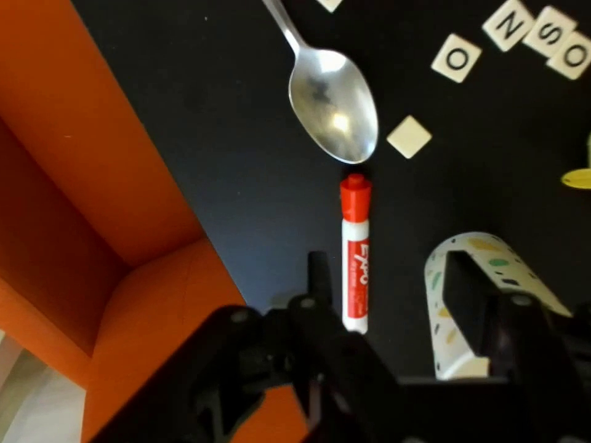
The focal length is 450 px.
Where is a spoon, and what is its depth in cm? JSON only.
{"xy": [331, 99], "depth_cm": 24.0}
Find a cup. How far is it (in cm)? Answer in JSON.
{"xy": [457, 363], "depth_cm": 20.4}
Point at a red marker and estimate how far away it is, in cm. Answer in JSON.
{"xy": [356, 186], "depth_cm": 26.8}
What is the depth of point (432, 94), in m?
0.247
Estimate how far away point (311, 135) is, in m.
0.249
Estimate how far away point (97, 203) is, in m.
0.775
